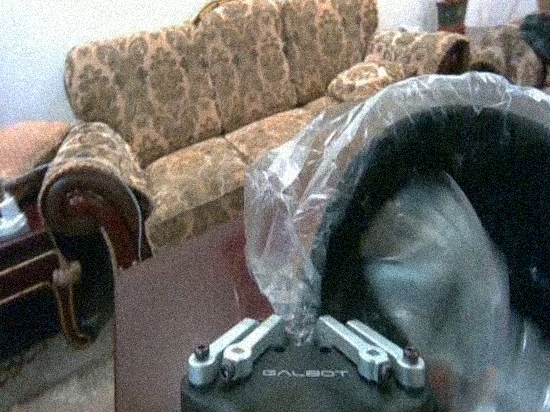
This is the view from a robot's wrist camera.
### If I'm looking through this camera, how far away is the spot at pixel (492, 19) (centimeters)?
~314 cm

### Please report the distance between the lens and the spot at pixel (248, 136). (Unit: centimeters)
~179 cm

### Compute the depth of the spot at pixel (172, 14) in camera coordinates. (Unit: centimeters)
~201 cm

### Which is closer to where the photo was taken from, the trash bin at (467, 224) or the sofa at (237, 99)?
the trash bin

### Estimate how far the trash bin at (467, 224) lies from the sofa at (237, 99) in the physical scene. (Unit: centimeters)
~181 cm

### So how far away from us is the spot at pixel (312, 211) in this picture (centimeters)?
~21 cm

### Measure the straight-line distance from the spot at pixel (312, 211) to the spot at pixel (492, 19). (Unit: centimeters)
~393 cm

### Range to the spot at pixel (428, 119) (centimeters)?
~24 cm

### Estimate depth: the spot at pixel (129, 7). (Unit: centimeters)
~190 cm

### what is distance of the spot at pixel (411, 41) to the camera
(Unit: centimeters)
~196 cm

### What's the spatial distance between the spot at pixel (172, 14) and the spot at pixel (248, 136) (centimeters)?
~83 cm

